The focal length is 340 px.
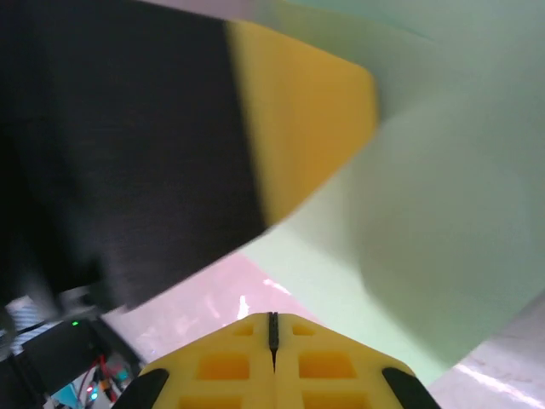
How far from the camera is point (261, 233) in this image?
0.062m

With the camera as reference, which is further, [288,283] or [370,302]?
[288,283]

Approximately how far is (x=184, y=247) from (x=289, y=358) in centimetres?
3.0

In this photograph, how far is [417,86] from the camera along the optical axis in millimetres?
75

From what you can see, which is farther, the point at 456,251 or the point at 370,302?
the point at 370,302

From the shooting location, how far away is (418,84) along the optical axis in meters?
0.075

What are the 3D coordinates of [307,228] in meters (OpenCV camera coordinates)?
(0.013, 0.008, 0.113)

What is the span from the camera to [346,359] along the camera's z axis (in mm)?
68

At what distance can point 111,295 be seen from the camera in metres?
0.064

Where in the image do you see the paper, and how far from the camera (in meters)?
(443, 214), 0.081 meters

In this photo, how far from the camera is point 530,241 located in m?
0.071

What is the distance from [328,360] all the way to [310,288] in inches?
2.08

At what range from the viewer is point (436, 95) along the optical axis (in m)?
0.073

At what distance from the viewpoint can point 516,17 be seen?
6.0 centimetres

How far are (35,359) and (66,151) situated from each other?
373mm

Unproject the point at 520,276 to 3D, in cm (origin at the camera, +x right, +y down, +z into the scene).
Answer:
(5.7, 1.6, 7.5)

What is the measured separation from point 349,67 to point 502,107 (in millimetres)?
32

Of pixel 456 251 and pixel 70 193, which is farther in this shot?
pixel 456 251
